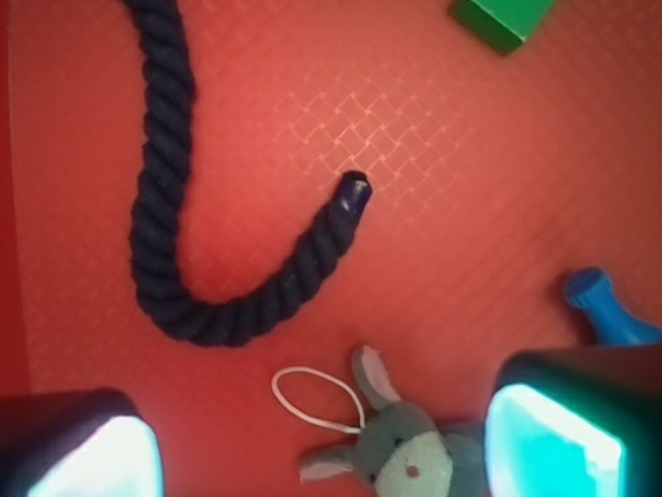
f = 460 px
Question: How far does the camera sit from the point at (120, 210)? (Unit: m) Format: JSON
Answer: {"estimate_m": 0.169}

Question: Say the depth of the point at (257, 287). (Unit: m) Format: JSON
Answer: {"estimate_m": 0.168}

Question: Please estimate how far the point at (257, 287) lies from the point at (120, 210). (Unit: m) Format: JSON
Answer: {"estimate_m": 0.059}

